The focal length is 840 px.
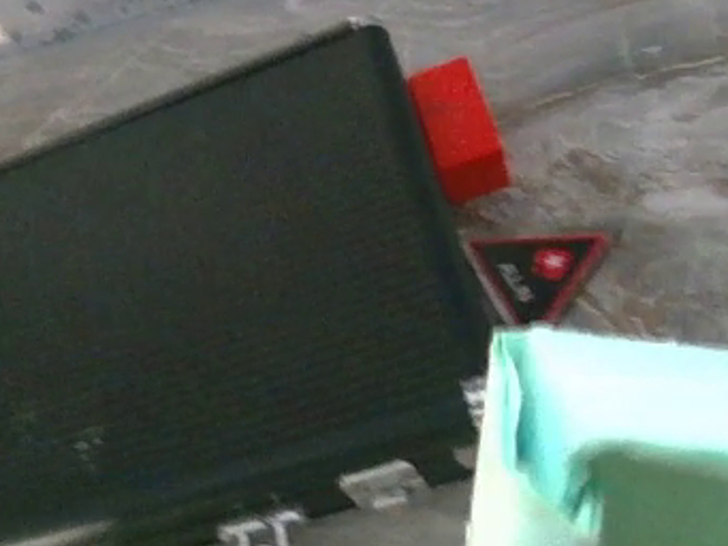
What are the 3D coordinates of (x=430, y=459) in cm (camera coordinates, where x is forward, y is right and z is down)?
(29.2, 2.2, 6.5)

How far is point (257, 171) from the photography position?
352 millimetres

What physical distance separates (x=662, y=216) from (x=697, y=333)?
0.056m

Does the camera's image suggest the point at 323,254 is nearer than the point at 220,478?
No

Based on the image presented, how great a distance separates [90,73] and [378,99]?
247mm

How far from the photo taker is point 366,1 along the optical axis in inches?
19.06

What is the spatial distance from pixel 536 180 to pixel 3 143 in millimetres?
331

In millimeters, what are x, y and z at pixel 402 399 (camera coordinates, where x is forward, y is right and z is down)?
(285, 12, 43)

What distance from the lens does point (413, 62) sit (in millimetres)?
451

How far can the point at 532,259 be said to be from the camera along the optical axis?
365mm

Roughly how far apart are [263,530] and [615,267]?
18.0cm

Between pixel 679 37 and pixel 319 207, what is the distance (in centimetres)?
20.2

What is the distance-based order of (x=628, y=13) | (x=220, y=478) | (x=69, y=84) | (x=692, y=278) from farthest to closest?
1. (x=69, y=84)
2. (x=628, y=13)
3. (x=692, y=278)
4. (x=220, y=478)

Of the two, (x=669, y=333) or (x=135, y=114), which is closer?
(x=669, y=333)

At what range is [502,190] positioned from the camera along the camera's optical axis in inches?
15.57

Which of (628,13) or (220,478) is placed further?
(628,13)

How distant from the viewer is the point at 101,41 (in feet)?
1.734

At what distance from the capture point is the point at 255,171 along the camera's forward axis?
353mm

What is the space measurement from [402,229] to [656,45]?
0.180 meters

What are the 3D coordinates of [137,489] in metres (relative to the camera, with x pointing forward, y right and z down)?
(0.296, -0.082, 0.079)

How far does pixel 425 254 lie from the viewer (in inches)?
12.23

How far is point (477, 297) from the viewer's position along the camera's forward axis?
30.5 centimetres

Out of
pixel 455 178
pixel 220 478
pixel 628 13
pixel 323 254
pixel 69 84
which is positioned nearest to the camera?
pixel 220 478
